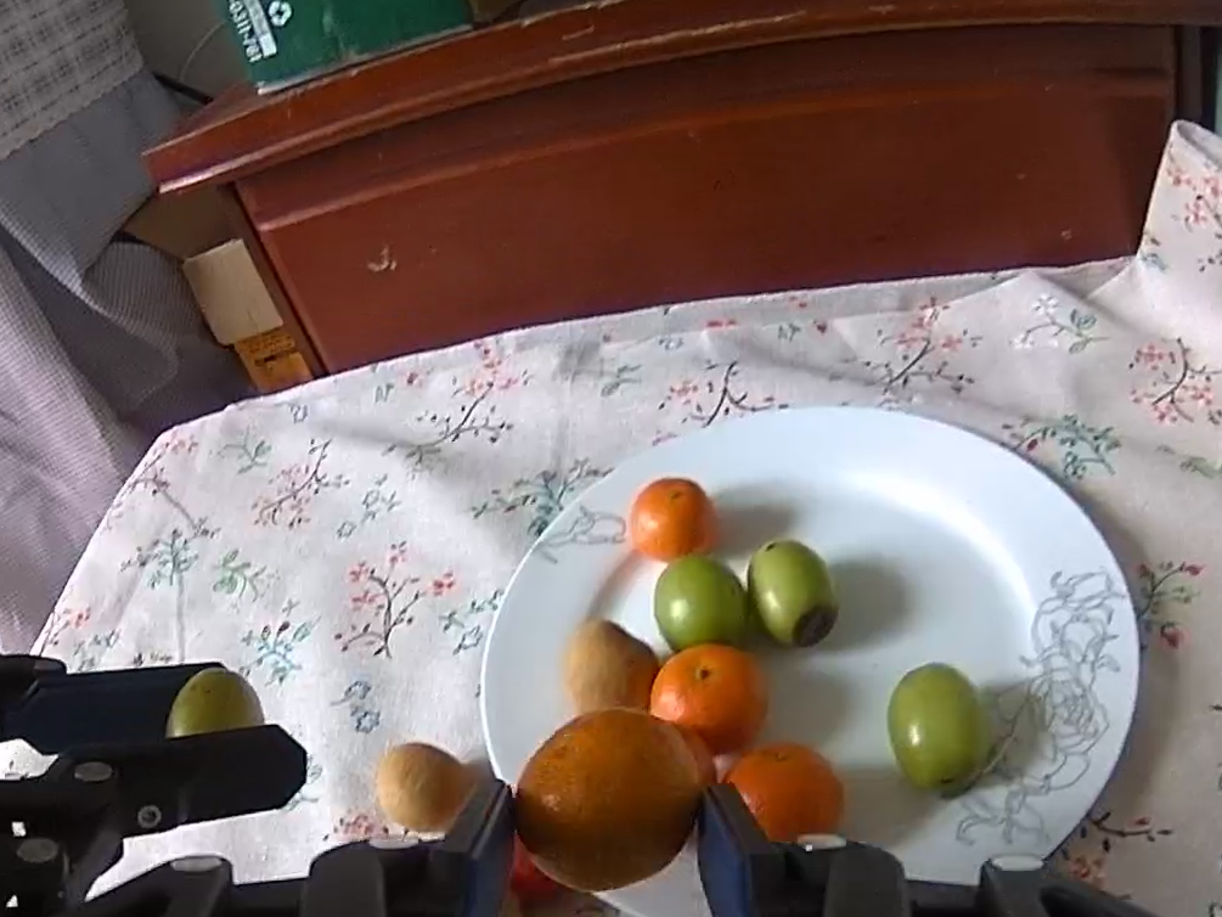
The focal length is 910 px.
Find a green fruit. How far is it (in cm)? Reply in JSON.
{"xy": [940, 724], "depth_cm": 22.1}
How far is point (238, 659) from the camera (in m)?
0.353
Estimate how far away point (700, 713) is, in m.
0.246
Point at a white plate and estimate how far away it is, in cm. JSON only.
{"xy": [961, 558], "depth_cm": 28.2}
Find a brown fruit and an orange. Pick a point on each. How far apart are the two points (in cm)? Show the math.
Brown fruit: at (609, 789), depth ~ 13.6 cm
Orange: at (710, 691), depth ~ 24.7 cm
Difference in the image plane ~ 2.9 cm
Depth difference = 24.7 - 13.6 = 11.1 cm
Distance = sqrt(difference in the image plane**2 + depth difference**2) = sqrt(2.9**2 + 11.1**2) = 11.5 cm
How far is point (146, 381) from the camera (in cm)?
58.9
